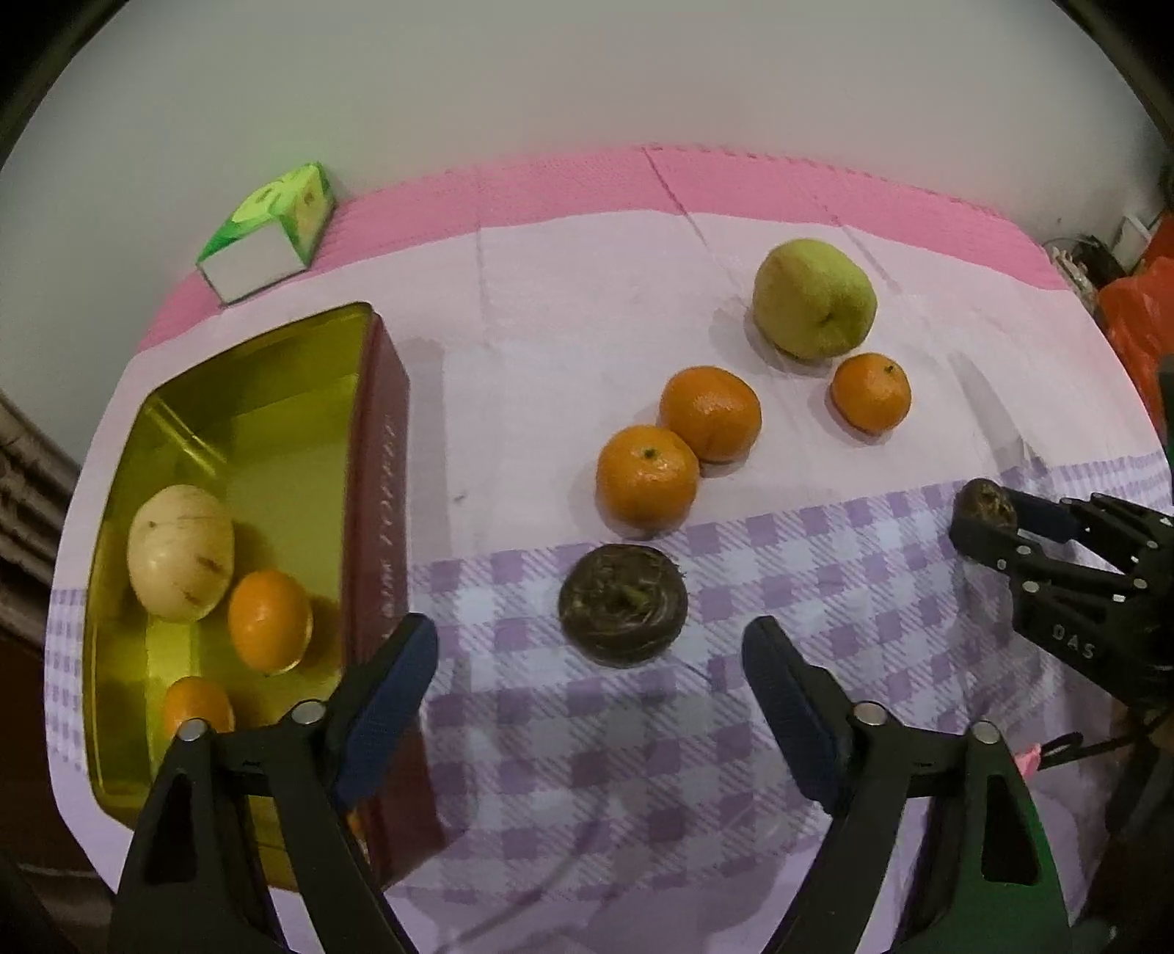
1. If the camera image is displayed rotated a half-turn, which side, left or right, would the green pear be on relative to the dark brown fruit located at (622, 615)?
Left.
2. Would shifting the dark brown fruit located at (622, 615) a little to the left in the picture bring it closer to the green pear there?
No.
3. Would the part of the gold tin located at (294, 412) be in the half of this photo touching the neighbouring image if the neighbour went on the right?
No.
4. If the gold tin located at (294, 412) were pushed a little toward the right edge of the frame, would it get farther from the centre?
No.
